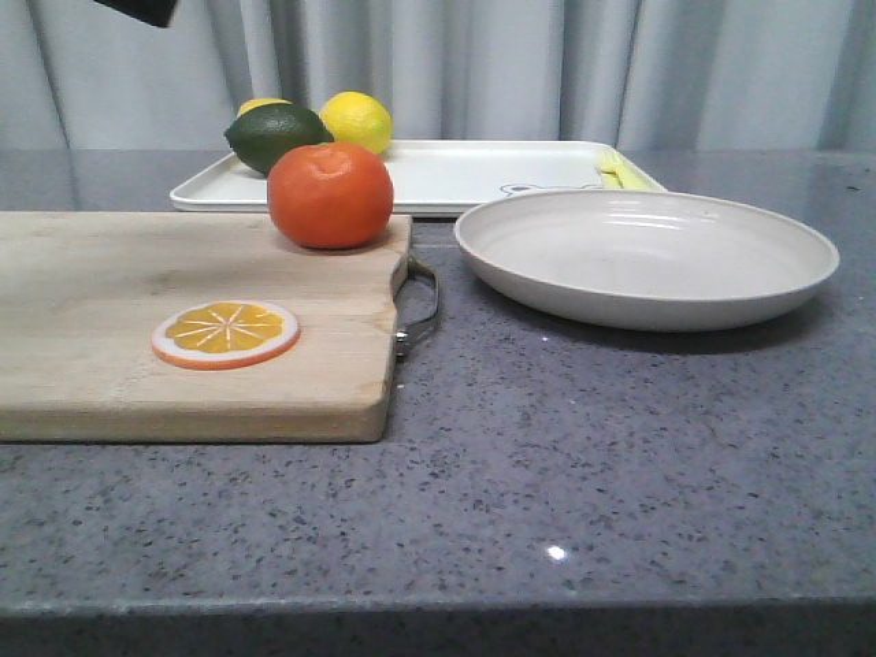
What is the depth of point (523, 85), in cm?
73.3
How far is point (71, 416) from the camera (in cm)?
23.1
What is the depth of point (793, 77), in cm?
75.2
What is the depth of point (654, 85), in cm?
74.1
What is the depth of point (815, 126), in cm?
76.3
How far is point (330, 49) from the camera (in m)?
0.735
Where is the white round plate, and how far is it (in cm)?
(739, 260), 39.6 cm
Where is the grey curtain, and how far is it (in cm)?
(638, 74), 73.4 cm
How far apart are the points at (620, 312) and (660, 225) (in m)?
0.180
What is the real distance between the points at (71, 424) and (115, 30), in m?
0.644
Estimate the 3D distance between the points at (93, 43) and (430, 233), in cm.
50.5
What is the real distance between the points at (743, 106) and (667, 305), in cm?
61.5
